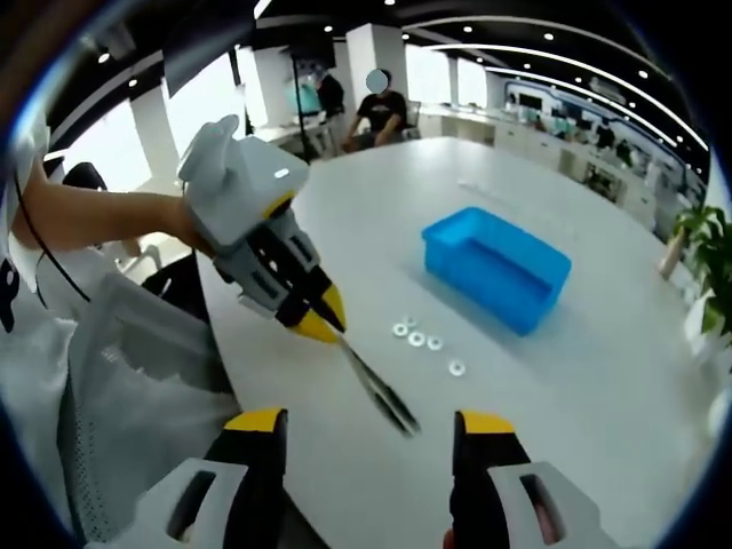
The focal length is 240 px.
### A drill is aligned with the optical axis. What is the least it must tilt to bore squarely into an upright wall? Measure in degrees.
42

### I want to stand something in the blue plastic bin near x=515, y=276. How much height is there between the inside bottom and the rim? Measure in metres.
0.050

